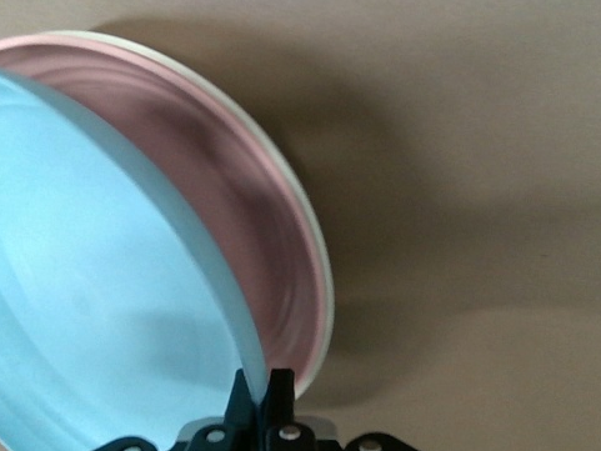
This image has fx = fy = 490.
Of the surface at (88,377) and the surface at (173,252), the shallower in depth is the surface at (173,252).
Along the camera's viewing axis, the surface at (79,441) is 20.6 cm out.
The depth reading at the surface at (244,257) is 18.6 cm.
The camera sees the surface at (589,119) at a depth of 14.6 cm.
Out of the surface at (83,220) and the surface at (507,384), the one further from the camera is the surface at (507,384).
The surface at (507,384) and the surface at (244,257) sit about 11.8 cm from each other.
